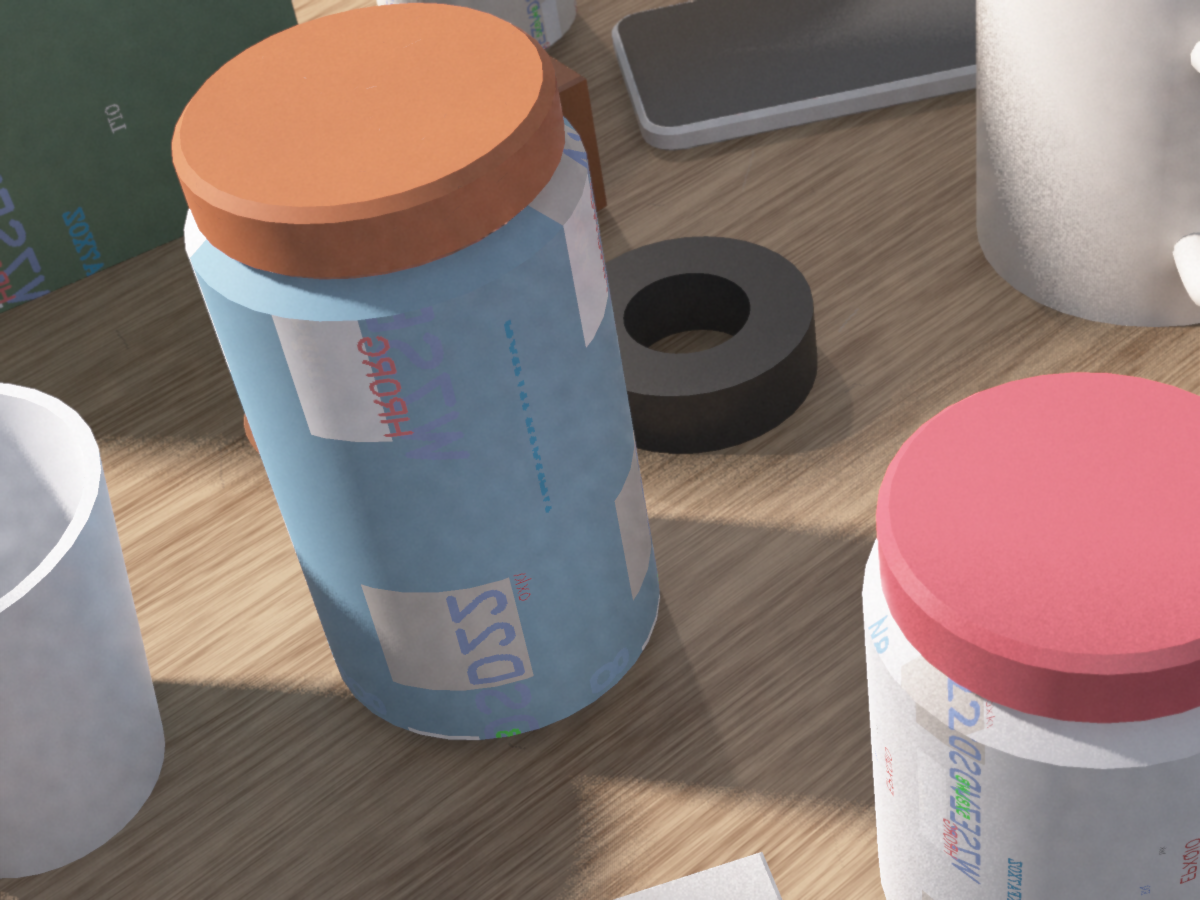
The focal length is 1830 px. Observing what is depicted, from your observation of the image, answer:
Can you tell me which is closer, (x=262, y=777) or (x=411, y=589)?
(x=411, y=589)

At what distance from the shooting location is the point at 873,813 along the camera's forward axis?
364 mm

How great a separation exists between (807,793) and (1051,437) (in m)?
0.110

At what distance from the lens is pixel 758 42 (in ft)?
1.863

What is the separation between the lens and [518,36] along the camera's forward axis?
1.082ft

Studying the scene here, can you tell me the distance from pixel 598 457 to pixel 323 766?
0.097 metres

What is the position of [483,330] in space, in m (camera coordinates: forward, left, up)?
(0.315, 0.020, 0.021)

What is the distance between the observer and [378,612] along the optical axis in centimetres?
36.2

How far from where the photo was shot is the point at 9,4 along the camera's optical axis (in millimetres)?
483

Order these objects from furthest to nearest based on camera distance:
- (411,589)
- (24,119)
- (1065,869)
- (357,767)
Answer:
(24,119) → (357,767) → (411,589) → (1065,869)

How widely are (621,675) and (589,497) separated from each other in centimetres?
5.3

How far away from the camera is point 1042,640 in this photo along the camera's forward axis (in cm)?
26.2

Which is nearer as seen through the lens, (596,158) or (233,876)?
(233,876)

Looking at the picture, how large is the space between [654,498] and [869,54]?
0.616ft

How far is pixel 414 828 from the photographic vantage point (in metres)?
0.377

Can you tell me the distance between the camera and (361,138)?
312mm

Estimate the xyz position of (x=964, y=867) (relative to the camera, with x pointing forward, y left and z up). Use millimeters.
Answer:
(300, -60, -68)
